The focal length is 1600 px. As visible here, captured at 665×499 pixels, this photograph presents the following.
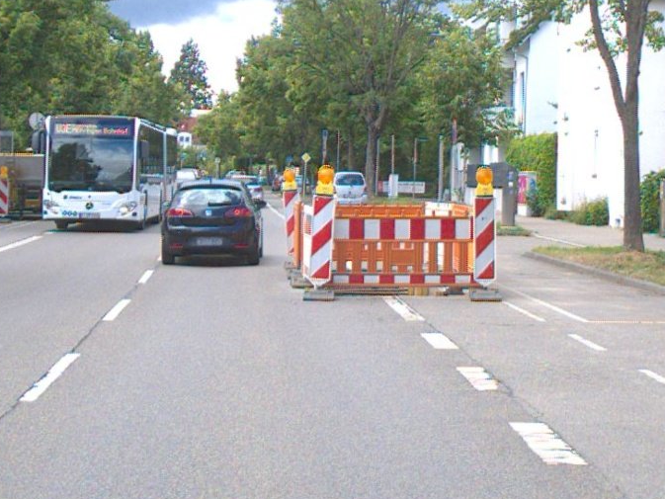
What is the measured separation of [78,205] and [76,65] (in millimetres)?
21474

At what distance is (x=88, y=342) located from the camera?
1511 cm

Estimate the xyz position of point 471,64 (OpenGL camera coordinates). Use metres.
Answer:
(4.36, 5.52, -49.87)

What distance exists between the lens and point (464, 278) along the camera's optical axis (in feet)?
69.1

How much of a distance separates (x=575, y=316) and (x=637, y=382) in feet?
19.6

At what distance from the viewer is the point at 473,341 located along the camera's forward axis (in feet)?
50.6

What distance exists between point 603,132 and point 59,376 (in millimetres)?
39866

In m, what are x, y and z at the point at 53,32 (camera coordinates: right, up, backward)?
(-10.53, 7.83, -59.96)

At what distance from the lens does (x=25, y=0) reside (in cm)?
6001

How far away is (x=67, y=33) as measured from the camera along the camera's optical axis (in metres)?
59.2

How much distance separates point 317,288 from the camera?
22.7m

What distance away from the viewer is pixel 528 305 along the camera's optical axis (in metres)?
19.9

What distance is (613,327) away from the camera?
16948mm

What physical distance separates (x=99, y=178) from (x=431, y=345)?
1118 inches

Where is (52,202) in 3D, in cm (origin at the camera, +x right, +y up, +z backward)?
(-897, 147, -5125)

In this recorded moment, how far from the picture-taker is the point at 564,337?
52.0ft

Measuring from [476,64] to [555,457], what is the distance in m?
41.7
